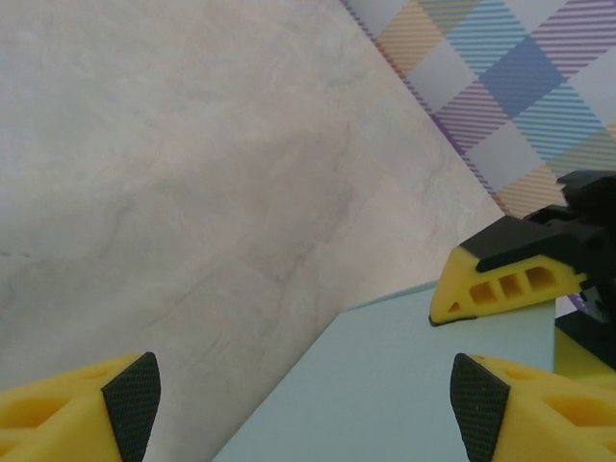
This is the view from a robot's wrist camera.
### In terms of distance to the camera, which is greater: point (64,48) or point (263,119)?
Point (263,119)

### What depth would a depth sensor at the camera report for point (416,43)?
65.2 cm

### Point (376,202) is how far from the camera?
38.7 cm

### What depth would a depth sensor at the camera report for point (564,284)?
15.2 cm

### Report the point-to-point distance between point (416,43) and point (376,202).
41.7 cm

